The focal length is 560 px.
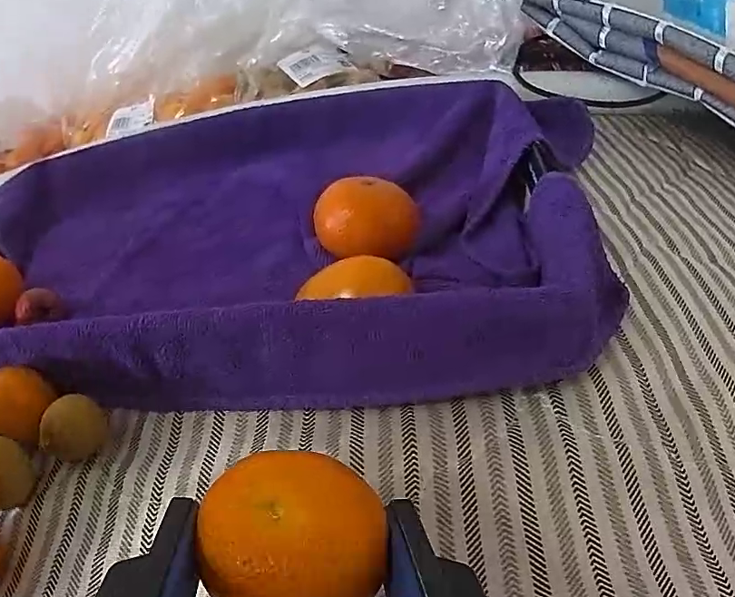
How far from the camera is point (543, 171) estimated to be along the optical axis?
0.713ft

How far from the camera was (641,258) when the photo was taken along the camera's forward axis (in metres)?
0.22

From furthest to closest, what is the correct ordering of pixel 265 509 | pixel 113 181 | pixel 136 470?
1. pixel 113 181
2. pixel 136 470
3. pixel 265 509

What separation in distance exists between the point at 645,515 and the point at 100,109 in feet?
1.65

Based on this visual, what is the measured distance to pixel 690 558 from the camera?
0.386ft

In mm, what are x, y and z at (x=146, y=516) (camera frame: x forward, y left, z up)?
(153, 67, -66)

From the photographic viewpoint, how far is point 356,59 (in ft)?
1.29

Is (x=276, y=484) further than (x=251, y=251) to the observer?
No

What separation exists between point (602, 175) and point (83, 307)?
27.4cm

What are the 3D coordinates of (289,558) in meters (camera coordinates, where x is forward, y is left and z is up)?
(0.093, 0.013, -0.047)

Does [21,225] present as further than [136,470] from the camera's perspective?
Yes

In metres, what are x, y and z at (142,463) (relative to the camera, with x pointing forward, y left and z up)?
(0.170, 0.075, -0.054)

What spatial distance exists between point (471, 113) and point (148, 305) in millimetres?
195

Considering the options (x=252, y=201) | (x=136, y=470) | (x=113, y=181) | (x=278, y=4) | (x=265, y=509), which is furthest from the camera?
(x=278, y=4)

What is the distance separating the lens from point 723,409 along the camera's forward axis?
0.498 ft

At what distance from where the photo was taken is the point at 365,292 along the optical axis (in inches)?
6.79

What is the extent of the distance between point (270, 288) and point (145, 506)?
10.4 cm

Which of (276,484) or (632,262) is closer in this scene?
(276,484)

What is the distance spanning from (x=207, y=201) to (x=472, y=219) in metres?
0.15

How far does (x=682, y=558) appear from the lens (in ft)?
0.39

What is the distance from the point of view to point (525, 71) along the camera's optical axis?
13.72 inches

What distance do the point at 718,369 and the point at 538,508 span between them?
0.283ft

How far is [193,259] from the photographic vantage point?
0.26 meters
